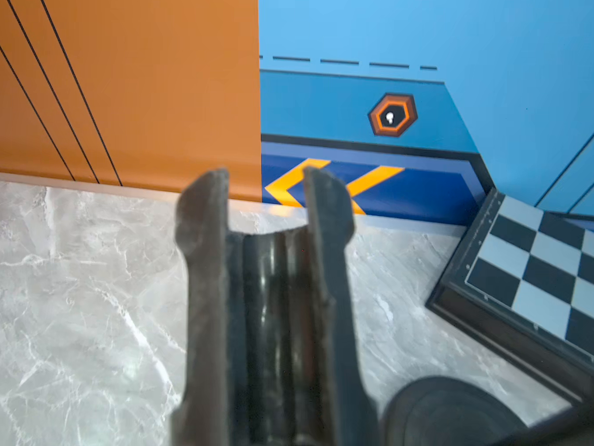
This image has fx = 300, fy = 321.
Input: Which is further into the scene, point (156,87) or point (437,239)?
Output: point (437,239)
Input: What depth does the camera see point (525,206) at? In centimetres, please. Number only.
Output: 34.2
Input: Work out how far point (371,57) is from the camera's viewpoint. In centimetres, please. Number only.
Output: 27.3
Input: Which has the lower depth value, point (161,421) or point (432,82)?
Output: point (161,421)
